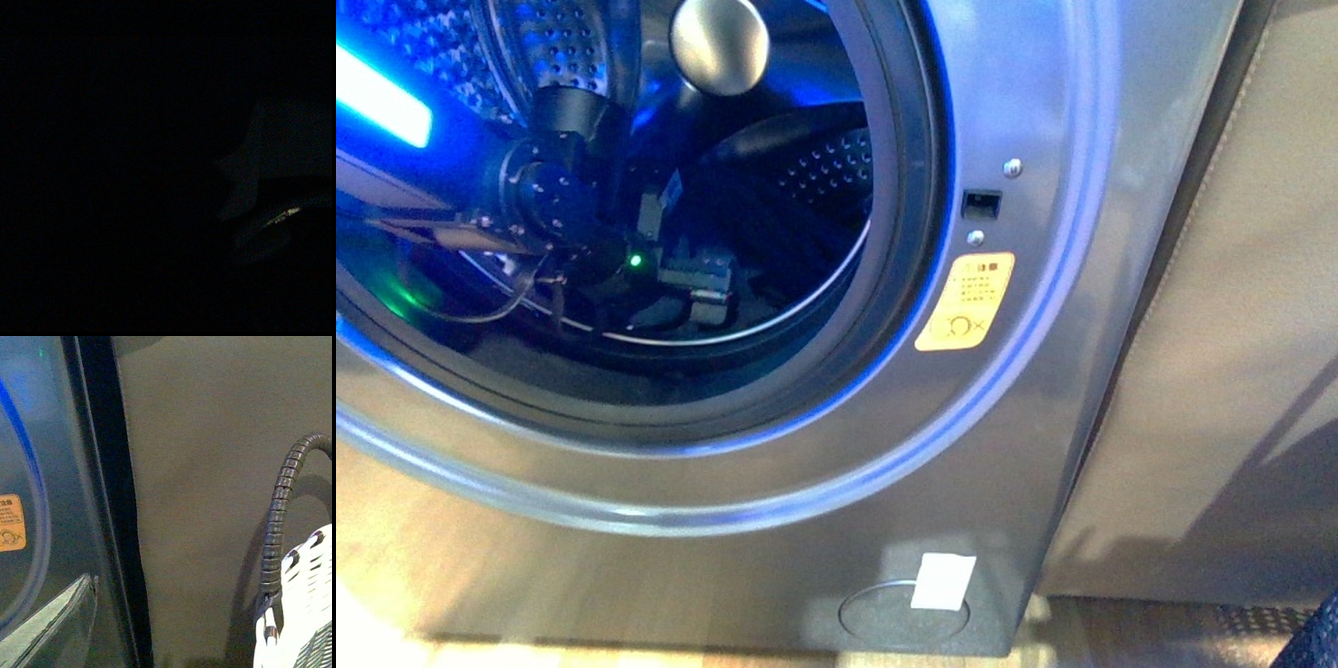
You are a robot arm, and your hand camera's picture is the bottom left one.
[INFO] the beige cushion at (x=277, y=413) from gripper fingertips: 21.3 cm
